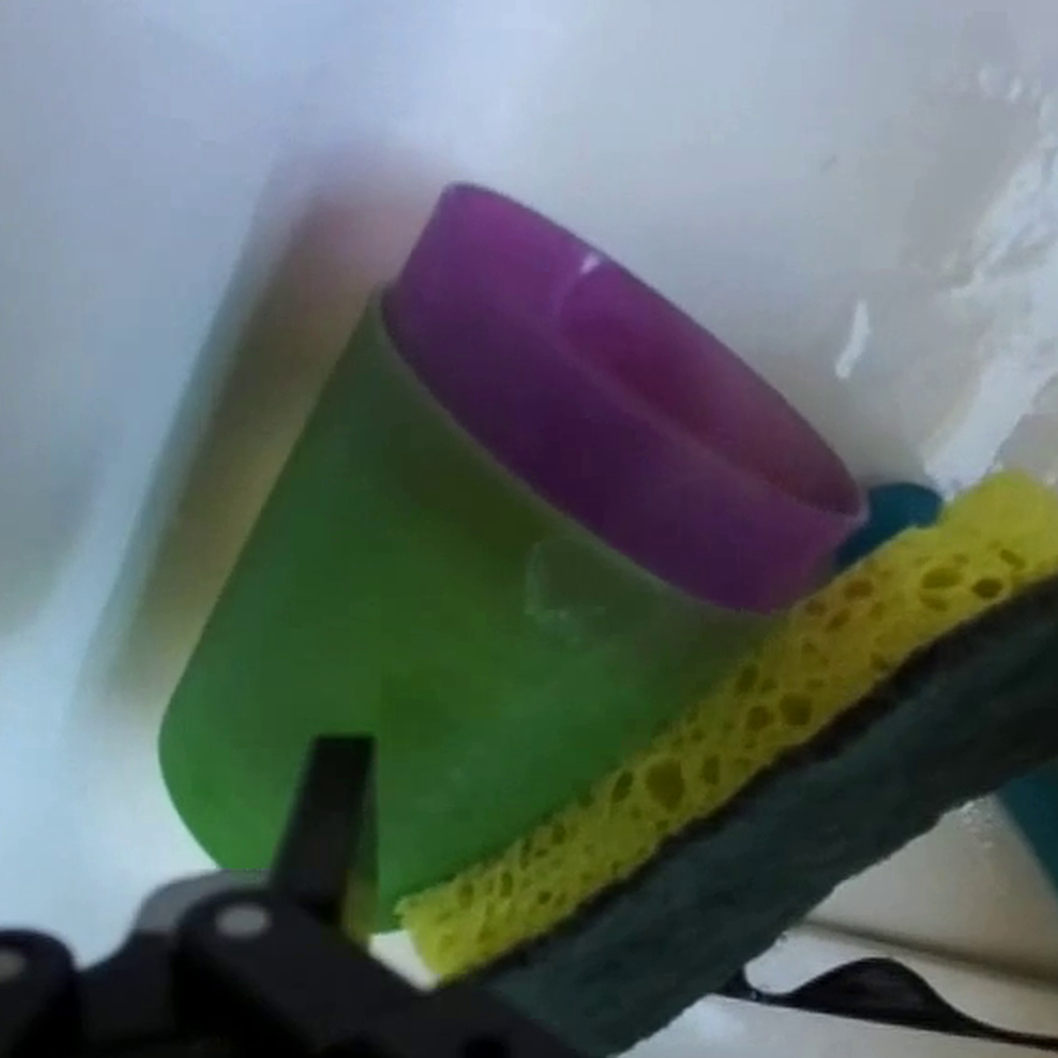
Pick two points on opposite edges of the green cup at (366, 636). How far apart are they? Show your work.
True size ≈ 6.1 cm
Edges: (249, 542), (568, 798)
Size in the image = √((568 − 249)² + (798 − 542)²) = 409 px
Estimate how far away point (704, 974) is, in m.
0.215
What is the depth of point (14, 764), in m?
0.243
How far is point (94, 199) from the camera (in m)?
0.214
